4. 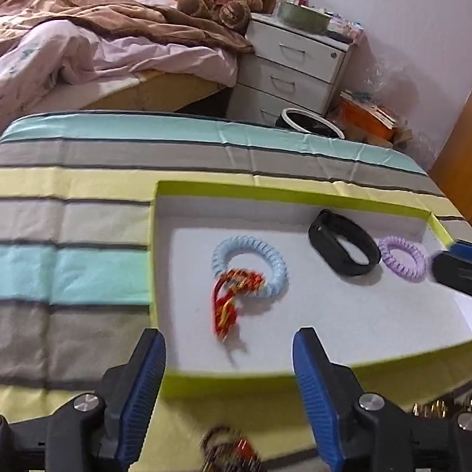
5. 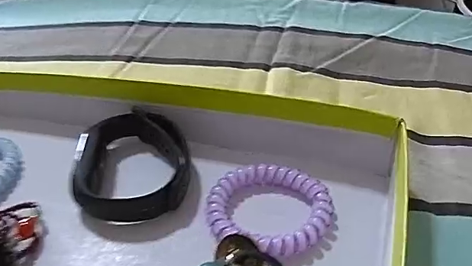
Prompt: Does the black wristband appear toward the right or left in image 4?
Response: right

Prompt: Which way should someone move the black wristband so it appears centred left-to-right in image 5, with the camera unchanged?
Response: right

